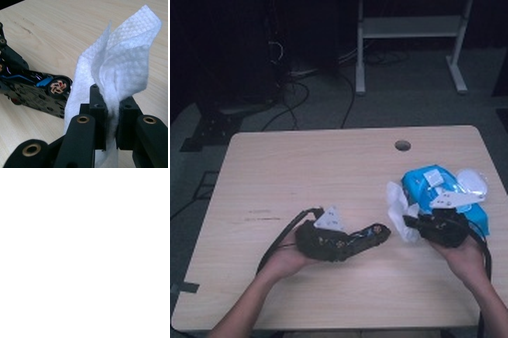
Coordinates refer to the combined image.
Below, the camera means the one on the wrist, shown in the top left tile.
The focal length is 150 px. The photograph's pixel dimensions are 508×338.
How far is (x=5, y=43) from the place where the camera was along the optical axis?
0.198m

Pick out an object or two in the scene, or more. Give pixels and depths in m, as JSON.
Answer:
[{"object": "car", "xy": [38, 85], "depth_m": 0.165}, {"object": "white wet wipe", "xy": [119, 59], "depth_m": 0.090}]

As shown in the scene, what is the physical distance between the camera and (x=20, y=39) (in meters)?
0.351

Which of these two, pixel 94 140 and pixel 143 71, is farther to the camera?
pixel 143 71

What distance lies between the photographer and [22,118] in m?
0.216

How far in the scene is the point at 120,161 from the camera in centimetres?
16.3

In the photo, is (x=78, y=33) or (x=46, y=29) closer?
(x=78, y=33)

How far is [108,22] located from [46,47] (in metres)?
0.155

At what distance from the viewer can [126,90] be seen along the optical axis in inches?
3.40

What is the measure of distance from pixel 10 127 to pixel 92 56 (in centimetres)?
16.5

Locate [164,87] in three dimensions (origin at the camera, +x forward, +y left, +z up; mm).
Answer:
(216, -118, -6)

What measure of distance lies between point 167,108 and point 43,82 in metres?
0.160

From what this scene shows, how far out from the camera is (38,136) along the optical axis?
19.6cm

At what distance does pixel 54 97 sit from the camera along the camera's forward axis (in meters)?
0.164

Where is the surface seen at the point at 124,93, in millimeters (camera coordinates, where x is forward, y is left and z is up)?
(87, -24, -5)

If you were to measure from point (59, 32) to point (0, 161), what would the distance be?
27.0 cm

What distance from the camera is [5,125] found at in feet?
0.699

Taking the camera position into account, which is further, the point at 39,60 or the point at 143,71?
the point at 39,60
